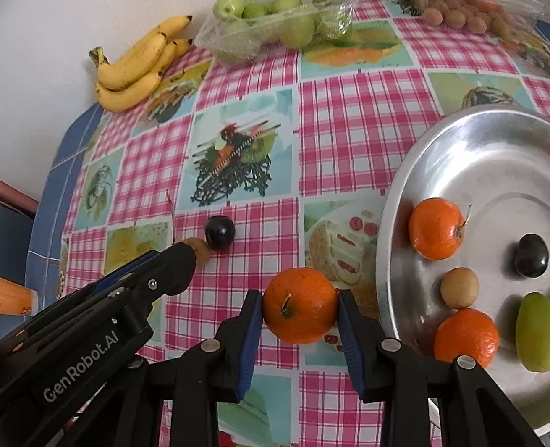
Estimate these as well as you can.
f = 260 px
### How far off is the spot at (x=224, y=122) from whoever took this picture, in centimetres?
Estimated at 25.0 cm.

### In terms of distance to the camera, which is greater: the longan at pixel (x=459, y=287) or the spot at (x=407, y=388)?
Looks like the longan at pixel (x=459, y=287).

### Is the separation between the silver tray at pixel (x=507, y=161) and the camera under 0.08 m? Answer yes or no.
no

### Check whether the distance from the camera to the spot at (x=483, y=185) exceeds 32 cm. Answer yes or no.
no

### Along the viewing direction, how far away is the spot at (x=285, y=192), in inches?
About 7.8 in.

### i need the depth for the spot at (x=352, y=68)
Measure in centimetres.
Estimated at 21.2 cm.

